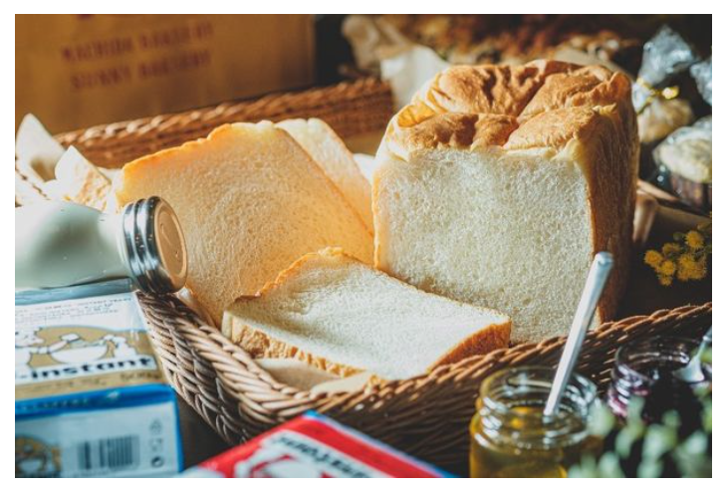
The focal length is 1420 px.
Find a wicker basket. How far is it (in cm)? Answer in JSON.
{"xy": [369, 408], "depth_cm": 63.8}
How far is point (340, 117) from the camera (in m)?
1.14
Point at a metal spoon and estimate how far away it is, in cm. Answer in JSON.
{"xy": [580, 328], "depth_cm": 59.4}
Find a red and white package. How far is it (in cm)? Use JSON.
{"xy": [313, 454], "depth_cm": 57.5}
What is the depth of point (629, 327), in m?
0.69
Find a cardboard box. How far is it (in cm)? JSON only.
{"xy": [152, 65], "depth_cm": 129.5}
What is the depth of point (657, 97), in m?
1.01
